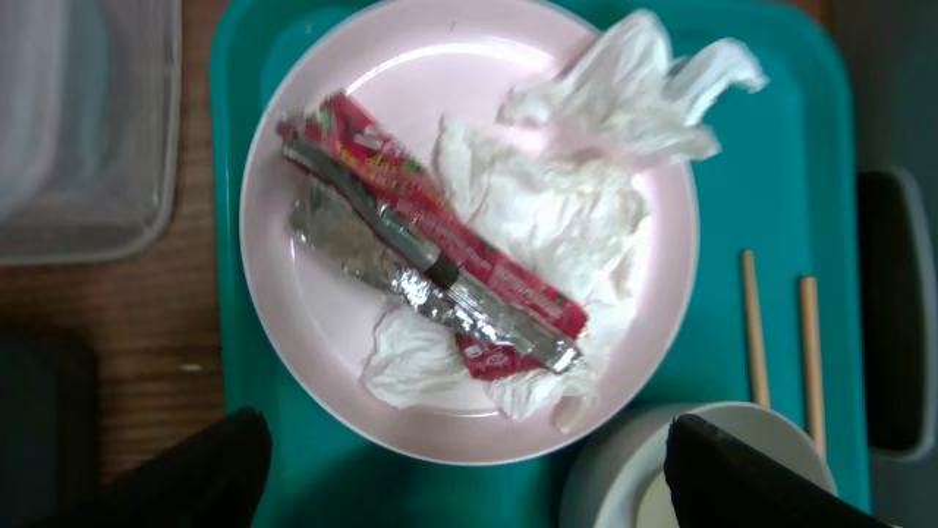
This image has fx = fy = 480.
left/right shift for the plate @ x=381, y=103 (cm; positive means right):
-3.5
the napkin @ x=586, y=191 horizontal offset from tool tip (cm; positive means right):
+5.3
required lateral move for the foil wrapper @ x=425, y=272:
left
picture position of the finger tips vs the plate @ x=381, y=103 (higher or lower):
lower
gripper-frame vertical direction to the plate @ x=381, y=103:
up
